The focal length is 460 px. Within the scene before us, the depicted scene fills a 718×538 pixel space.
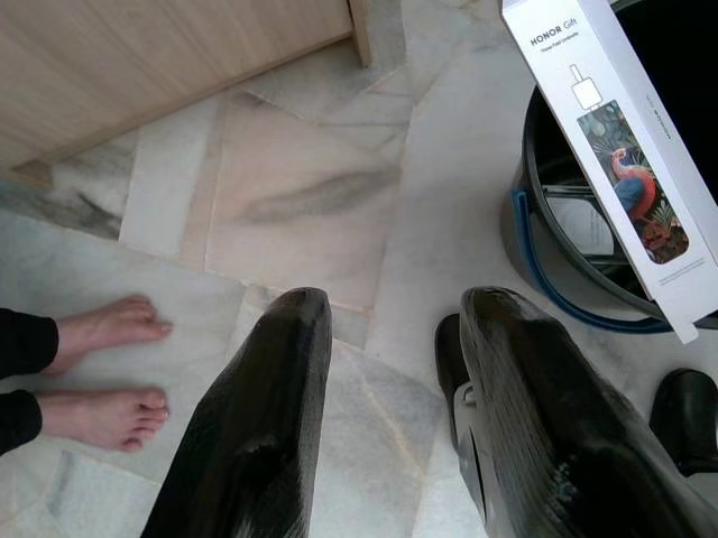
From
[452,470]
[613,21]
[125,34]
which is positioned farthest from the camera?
[452,470]

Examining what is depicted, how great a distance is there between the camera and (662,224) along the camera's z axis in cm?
34.4

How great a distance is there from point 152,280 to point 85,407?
7.92 inches

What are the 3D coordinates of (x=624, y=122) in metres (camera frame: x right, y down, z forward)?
(0.200, -0.111, 0.345)

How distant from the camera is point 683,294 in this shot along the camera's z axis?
1.124ft

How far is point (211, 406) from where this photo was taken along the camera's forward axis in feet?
0.207

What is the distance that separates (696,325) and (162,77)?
2.068 feet

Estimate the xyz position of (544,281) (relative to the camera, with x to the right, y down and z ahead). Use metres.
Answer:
(0.168, 0.013, 0.417)

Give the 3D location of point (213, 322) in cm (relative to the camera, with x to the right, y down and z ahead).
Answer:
(-22.2, 8.2, 68.4)

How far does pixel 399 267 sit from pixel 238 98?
0.378m

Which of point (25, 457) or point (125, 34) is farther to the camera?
point (25, 457)

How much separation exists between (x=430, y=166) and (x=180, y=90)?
36.6cm

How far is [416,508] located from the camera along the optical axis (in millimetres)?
612

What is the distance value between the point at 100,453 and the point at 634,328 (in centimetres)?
73.3

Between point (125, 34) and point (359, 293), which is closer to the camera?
point (125, 34)

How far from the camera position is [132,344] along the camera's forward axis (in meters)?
0.697

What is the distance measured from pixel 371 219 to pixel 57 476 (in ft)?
2.013

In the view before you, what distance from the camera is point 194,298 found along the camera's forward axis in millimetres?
693

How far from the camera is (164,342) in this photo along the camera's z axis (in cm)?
69.1

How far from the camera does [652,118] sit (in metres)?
0.356

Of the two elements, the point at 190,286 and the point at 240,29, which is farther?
the point at 190,286

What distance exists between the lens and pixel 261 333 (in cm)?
7.4

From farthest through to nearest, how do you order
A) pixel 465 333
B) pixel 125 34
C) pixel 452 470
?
pixel 452 470
pixel 125 34
pixel 465 333
